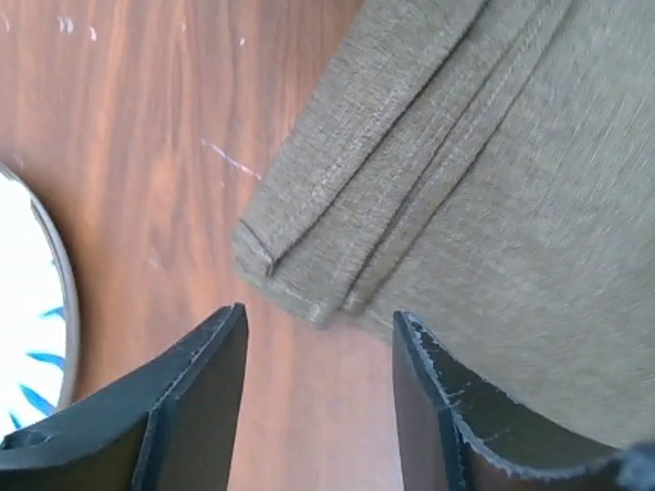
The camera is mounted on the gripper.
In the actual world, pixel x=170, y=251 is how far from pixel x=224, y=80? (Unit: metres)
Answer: Approximately 0.089 metres.
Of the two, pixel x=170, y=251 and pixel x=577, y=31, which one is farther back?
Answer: Pixel x=170, y=251.
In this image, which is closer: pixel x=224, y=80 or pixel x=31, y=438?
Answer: Pixel x=31, y=438.
